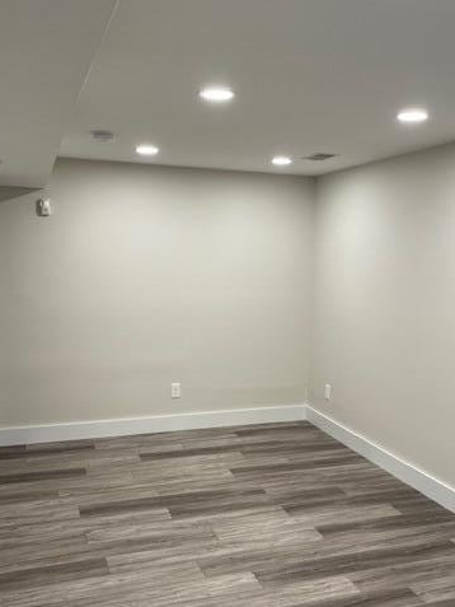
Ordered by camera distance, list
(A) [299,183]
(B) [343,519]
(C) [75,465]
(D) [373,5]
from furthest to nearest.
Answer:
(A) [299,183], (C) [75,465], (B) [343,519], (D) [373,5]

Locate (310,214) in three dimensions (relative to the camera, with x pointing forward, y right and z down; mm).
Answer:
(5594, 752, -800)

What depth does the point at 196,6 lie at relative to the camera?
177cm

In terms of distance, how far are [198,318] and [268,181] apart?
1344 millimetres

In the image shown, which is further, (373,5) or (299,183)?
(299,183)

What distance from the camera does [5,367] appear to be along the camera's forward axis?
4.91 meters

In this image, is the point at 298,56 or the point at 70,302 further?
the point at 70,302

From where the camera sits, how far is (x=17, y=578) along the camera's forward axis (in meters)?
3.01

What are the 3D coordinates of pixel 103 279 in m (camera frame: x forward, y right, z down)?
(5.10, -1.01, -0.19)

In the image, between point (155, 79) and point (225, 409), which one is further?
point (225, 409)

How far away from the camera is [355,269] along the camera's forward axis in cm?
494

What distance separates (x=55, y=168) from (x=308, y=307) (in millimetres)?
2461

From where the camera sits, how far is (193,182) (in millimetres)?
5246

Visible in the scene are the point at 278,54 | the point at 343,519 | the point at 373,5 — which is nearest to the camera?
the point at 373,5

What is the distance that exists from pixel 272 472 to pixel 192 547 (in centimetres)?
126

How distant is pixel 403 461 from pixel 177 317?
2201mm

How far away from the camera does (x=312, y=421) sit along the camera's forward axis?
18.6 feet

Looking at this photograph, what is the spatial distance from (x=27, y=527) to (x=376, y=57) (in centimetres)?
305

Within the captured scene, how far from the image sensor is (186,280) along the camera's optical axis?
531 centimetres

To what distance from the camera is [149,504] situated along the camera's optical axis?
389 cm

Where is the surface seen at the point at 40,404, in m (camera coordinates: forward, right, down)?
(5.04, -1.51, 0.81)

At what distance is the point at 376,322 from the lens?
4616 mm

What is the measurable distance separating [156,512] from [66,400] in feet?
5.48
